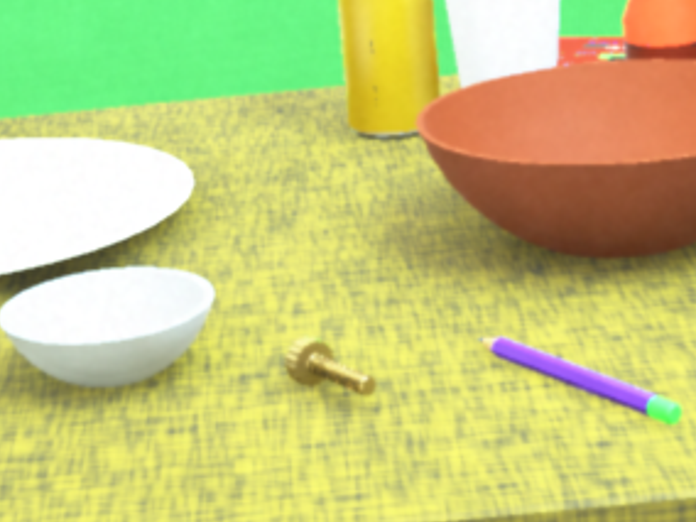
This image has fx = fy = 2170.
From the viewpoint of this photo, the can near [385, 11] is 46.6 inches away.
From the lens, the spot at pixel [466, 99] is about 42.0 inches away.
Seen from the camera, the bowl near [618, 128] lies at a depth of 42.8 inches.
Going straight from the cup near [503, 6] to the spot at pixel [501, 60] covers 1.2 inches.
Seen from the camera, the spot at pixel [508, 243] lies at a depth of 40.2 inches.
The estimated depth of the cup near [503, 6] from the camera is 45.2 inches.
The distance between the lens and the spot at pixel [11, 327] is 34.7 inches.
